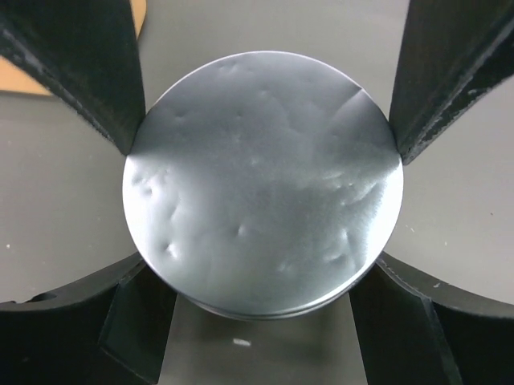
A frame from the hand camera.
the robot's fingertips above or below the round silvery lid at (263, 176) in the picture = below
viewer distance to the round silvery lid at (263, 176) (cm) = 8.8
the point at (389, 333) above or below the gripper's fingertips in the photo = below
